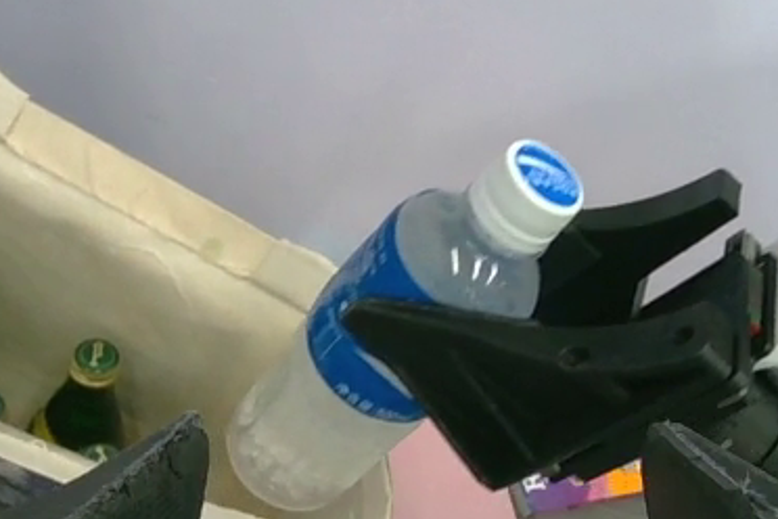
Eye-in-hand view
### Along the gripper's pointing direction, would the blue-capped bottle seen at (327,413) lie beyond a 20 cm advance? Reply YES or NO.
NO

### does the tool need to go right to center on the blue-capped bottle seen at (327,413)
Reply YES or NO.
NO

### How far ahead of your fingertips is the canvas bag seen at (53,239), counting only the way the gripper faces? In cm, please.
25.2 cm

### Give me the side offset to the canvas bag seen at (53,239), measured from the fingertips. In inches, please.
left 8.5 in

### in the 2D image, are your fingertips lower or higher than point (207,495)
higher

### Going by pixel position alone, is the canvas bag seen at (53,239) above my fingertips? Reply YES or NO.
YES

